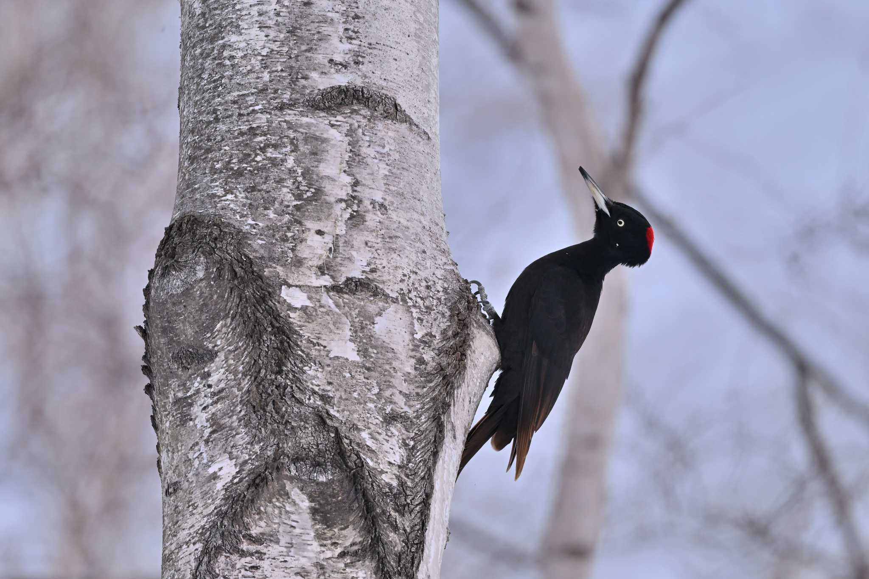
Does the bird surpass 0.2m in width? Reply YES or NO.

NO

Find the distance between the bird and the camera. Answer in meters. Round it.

The photo places the bird at a depth of 1.4m.

